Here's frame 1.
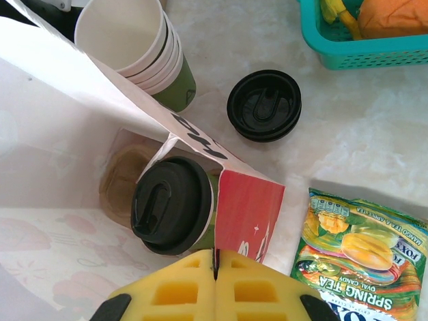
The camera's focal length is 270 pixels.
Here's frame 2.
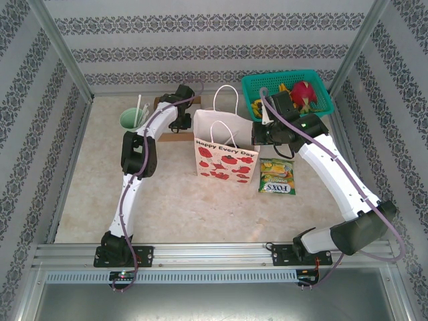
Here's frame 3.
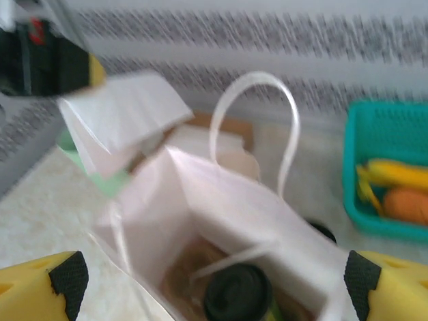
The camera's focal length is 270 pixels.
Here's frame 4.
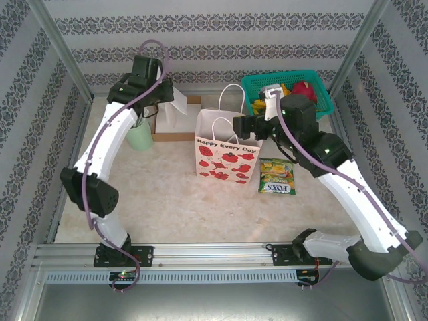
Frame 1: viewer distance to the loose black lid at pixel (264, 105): 34.2 cm.
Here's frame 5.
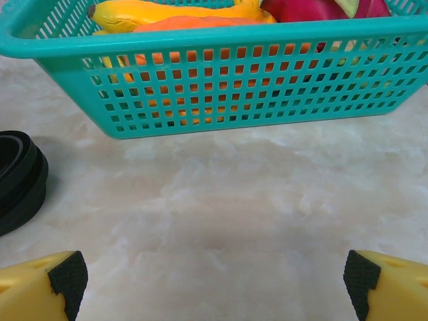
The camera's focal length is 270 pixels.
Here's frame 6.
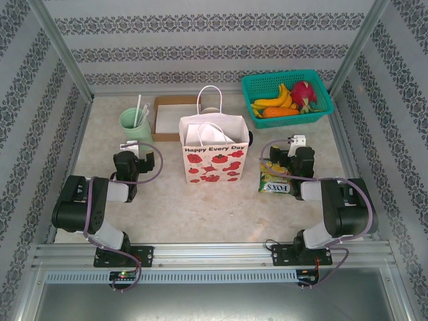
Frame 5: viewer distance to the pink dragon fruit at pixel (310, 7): 26.2 cm.
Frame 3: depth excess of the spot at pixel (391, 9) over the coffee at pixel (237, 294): 10.4 cm.
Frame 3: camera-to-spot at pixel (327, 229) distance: 43.7 cm.
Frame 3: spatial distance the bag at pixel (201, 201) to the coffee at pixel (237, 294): 11.9 cm.
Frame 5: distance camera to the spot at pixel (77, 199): 20.3 cm.
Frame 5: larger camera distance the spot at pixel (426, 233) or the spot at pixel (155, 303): The spot at pixel (426, 233).
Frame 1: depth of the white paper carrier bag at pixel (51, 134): 23.8 cm.
